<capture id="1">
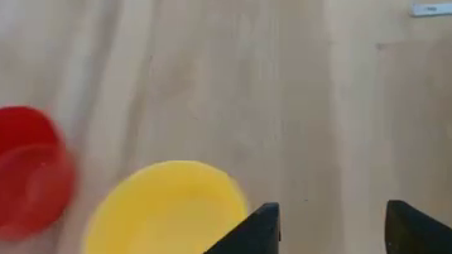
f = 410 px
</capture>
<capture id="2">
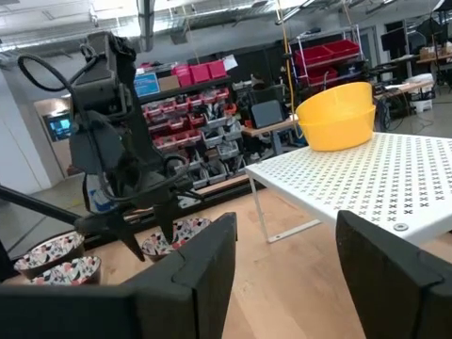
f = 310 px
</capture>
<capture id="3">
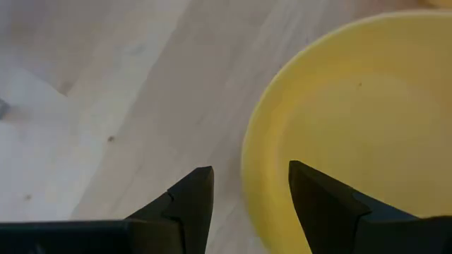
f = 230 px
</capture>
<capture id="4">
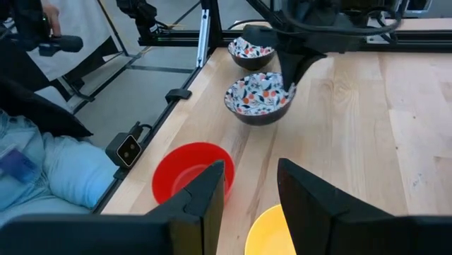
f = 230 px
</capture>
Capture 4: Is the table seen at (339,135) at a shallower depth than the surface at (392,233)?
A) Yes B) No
B) No

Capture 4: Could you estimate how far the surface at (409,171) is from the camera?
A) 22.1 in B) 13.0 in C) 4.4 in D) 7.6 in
B) 13.0 in

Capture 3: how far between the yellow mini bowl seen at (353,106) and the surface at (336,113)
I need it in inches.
0.4 in

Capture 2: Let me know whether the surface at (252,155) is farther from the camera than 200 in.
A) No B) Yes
A) No

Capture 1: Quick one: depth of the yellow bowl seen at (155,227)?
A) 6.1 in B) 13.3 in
B) 13.3 in

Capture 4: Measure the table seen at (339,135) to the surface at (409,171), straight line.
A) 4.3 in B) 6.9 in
A) 4.3 in

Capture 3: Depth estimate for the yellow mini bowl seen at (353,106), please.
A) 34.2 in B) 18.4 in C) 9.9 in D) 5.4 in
D) 5.4 in

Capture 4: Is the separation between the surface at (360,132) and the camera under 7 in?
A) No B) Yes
A) No

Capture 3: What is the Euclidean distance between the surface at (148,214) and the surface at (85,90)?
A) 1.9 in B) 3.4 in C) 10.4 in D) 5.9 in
D) 5.9 in

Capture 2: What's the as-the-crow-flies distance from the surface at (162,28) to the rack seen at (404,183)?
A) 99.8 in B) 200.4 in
B) 200.4 in

